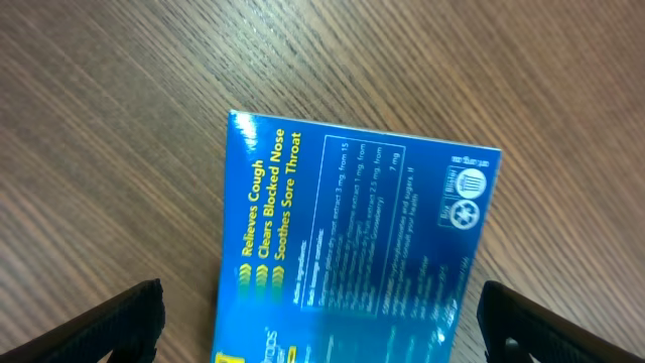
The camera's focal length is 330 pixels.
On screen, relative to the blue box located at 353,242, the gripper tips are lower.
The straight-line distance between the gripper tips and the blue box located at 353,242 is 0.019 metres.
